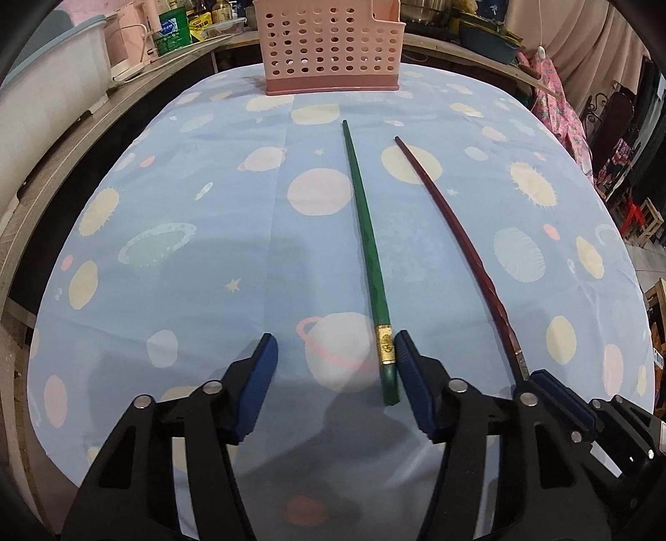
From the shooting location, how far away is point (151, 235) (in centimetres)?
16.1

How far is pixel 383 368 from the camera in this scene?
114 millimetres

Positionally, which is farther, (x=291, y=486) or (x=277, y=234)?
(x=277, y=234)

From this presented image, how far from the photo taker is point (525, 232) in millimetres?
160

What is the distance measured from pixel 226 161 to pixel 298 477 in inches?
9.29

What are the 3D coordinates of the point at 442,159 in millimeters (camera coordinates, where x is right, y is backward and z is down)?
(97, -199, -98)

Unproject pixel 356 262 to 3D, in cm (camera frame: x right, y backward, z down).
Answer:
(1.3, -14.8, -0.4)

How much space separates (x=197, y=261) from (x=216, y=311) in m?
0.039

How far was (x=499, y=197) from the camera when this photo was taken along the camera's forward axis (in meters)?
0.178

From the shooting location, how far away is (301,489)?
0.088m

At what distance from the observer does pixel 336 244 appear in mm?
154

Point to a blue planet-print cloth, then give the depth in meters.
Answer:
(187, 271), 0.146 meters

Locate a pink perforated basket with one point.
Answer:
(333, 45)

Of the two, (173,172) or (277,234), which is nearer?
(277,234)

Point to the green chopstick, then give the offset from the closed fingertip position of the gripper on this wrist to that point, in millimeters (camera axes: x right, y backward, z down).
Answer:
[366,249], offset (20, -18, -47)

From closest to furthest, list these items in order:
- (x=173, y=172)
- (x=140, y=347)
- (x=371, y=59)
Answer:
(x=140, y=347)
(x=173, y=172)
(x=371, y=59)

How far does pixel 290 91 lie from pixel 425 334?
325 mm

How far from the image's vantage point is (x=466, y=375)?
0.373 ft

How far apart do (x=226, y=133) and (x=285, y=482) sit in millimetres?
294

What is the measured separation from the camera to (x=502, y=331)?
12.4 centimetres
